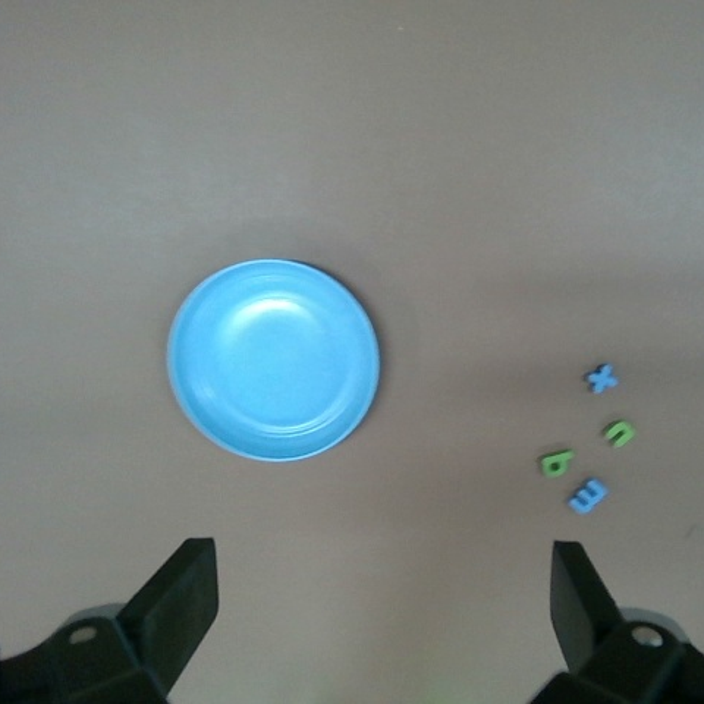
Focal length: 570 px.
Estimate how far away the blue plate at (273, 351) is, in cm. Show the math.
Real size ~ 20.1 cm
Edge pixels: (167, 360), (377, 360)
Apparent size = 377 - 167 = 210 px
Depth = focal length * real size / apparent size = 570 * 20.1 / 210 = 54.6 cm
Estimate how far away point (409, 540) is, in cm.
61.9
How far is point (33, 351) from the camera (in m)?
0.56
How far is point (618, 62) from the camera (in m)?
0.53
